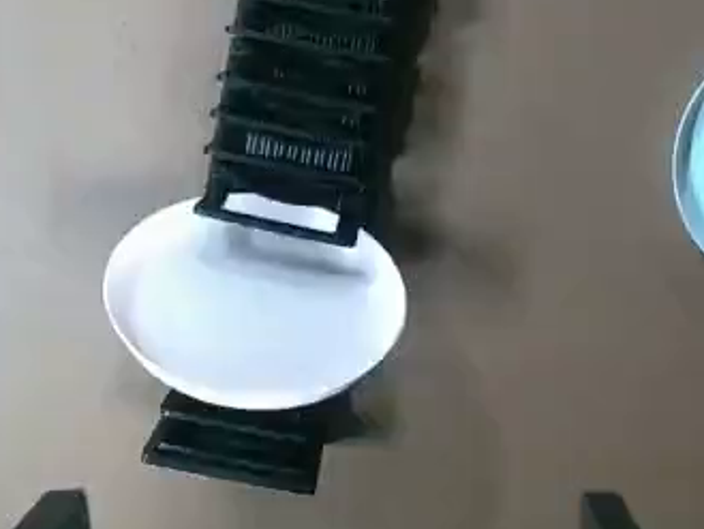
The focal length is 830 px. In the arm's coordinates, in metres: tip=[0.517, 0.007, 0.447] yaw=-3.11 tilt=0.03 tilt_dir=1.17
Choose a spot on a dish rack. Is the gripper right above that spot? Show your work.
Dish rack: pixel (319, 56)
Going straight down, the gripper lands at: (384, 194)
Error right in the picture ~ -0.042 m
Error up in the picture ~ 0.096 m
Picture right, in the arm's axes = (cos(yaw), sin(yaw)) = (cos(-3.11), sin(-3.11)) = (-1.000, -0.032)
Picture up, in the arm's axes = (-sin(yaw), cos(yaw)) = (0.032, -1.000)
Move = error right * picture right + error up * picture up = -0.042 * (-1.000, -0.032) + 0.096 * (0.032, -1.000) = (0.045, -0.095) m
New position = tip + move = (0.517, 0.007) + (0.045, -0.095) = (0.562, -0.088) m
Length of the move = sqrt(0.045**2 + (-0.095)**2) = 0.105 m
Lined up (within 0.02 m)? 0.105 >= 0.02, so no
